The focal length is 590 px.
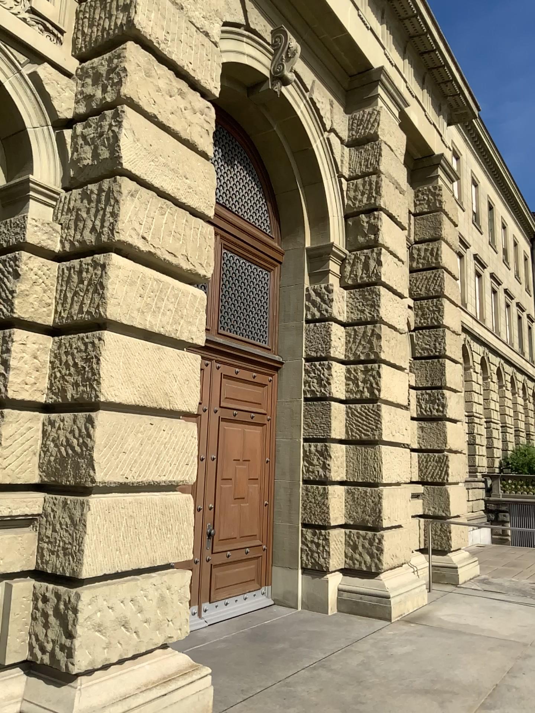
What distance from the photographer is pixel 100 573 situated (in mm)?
3506

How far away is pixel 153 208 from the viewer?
13.3 ft

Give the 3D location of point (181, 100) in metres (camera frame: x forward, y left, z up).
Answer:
(4.46, 0.64, 1.87)

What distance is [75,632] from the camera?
11.0ft

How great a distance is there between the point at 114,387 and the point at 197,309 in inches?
37.8

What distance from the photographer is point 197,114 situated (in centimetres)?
461

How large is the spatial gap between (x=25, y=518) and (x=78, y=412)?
699mm

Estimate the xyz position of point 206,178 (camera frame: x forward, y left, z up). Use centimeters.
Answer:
(461, 47, 132)

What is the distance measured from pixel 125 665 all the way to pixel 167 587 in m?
0.50

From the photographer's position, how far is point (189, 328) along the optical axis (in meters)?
4.28

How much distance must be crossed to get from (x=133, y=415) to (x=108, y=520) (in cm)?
67

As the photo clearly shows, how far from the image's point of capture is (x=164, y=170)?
4.16 meters

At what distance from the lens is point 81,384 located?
148 inches

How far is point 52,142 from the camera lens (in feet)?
13.5

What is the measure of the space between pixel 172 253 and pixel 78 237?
2.09ft

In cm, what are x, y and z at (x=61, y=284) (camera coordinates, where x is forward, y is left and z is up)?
(389, 134, 42)

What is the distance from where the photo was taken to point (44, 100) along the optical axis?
4090 millimetres
